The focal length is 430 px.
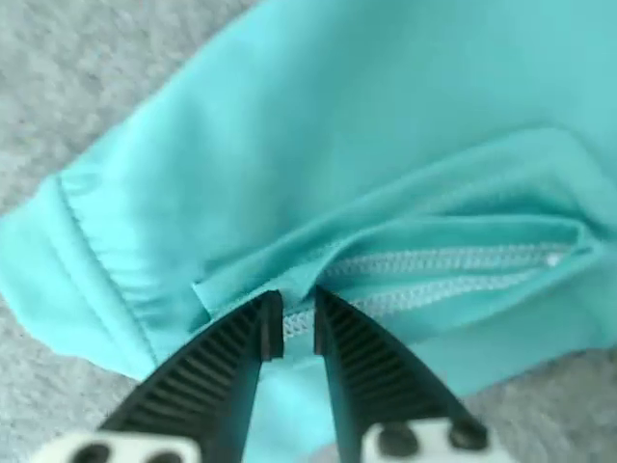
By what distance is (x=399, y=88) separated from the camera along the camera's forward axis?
0.392 ft

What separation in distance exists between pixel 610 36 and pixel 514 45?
25 mm

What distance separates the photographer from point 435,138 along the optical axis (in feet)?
0.399

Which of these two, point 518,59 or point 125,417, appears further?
point 518,59

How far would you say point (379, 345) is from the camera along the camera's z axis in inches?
4.06

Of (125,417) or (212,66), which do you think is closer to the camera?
(125,417)

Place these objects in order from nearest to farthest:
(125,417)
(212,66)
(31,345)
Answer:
(125,417) → (212,66) → (31,345)

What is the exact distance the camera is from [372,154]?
0.123 meters

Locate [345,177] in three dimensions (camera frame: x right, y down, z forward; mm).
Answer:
(11, -16, 124)

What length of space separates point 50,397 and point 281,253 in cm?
11.6

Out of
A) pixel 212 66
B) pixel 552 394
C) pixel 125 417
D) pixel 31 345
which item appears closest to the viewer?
pixel 125 417

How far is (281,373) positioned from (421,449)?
0.209ft

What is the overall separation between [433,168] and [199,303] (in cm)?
7.7

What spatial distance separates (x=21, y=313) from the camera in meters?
0.116

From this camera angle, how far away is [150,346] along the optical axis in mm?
125

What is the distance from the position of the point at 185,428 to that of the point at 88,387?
0.105 m

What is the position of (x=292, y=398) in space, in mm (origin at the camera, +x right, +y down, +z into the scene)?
(-4, 50, 131)

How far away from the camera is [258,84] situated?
114 millimetres

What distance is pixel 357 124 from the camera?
0.398 feet

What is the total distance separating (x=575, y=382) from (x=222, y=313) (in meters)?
0.114

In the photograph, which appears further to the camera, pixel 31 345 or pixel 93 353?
pixel 31 345

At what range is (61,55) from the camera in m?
0.144

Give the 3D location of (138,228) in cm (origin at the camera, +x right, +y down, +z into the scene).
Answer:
(-4.5, -0.1, 11.7)
